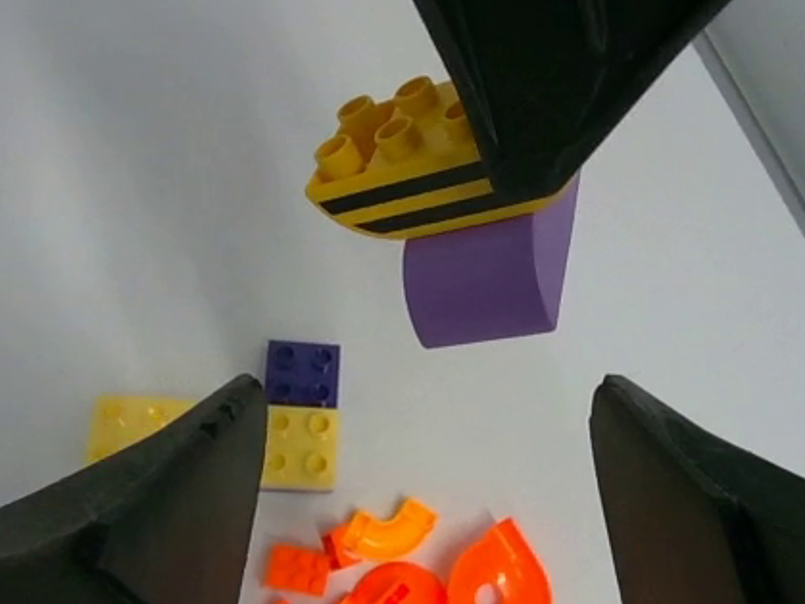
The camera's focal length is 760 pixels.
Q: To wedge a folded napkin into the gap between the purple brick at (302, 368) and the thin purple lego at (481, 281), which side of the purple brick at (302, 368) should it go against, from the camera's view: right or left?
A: Right.
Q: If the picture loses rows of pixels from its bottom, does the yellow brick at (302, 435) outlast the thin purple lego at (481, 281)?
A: No.
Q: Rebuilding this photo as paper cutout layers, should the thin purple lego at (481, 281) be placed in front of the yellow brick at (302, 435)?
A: Yes.
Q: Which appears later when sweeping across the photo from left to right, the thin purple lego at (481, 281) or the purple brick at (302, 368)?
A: The thin purple lego.
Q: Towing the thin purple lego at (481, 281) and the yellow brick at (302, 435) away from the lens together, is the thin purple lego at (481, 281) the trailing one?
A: Yes.
